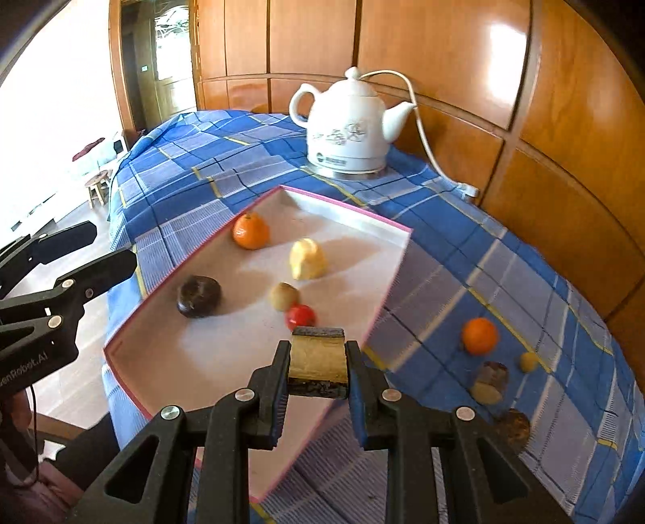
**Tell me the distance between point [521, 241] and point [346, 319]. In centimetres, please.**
Point [521, 241] and point [346, 319] are 37.6 centimeters apart.

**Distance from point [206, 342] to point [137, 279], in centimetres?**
The distance separating point [137, 279] and point [206, 342] is roughly 13.6 centimeters.

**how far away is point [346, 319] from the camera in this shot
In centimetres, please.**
The range from the camera to point [346, 319] is 22.6 centimeters.

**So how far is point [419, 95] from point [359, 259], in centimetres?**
Point [419, 95] and point [359, 259] are 40.0 centimeters apart.

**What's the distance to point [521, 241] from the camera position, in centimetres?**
The distance between the lens and point [521, 241] is 33.3 centimeters.

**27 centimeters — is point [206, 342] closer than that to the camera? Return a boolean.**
True

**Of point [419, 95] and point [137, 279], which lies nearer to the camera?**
Of point [419, 95] and point [137, 279], nearest the camera position is point [137, 279].

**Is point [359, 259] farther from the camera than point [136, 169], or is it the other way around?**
Between point [359, 259] and point [136, 169], the greater distance from the camera belongs to point [136, 169].

